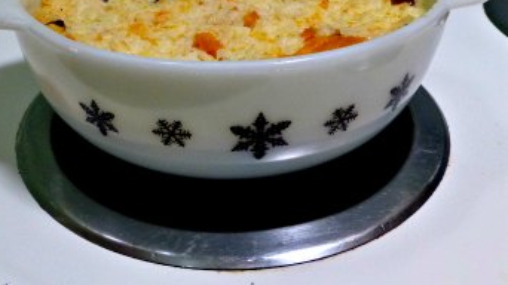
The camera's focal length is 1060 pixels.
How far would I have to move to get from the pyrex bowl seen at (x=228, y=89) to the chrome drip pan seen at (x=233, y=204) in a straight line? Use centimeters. A string stretched from the pyrex bowl seen at (x=228, y=89) to the chrome drip pan seen at (x=233, y=204) would measure 7.7 centimeters.
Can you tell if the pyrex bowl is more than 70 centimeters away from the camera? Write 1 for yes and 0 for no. 0
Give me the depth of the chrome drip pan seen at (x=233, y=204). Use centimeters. In this image, the depth of the chrome drip pan seen at (x=233, y=204) is roughly 53.4 centimeters.
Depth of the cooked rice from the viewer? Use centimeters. Along the camera's viewing axis, the cooked rice is 62.8 centimeters out.
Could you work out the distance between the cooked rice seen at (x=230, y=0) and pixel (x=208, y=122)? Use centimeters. The distance of the cooked rice seen at (x=230, y=0) from pixel (x=208, y=122) is about 14.6 centimeters.
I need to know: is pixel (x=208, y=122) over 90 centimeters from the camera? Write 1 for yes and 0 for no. 0
